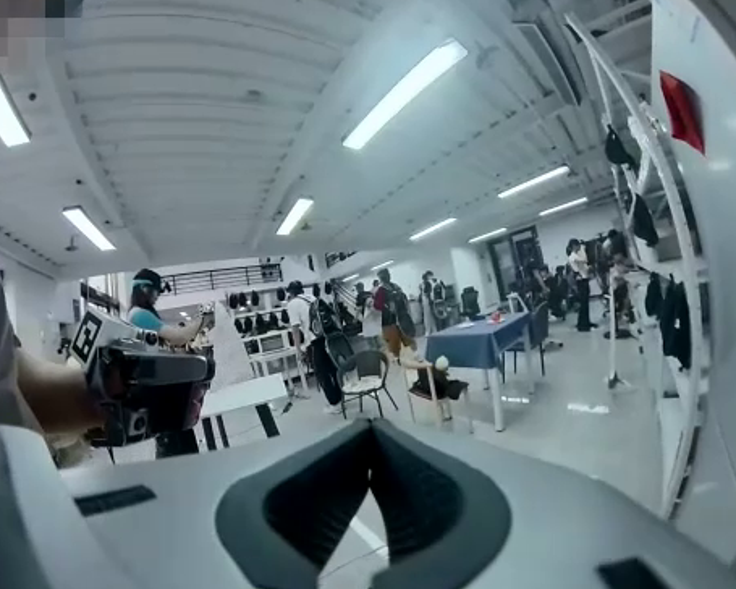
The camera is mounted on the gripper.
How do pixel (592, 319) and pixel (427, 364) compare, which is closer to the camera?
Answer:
Pixel (427, 364).
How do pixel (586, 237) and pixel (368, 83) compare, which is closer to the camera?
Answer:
Pixel (368, 83).
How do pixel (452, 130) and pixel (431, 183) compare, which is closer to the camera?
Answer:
Pixel (452, 130).
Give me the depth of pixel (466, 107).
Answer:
2.10 meters.
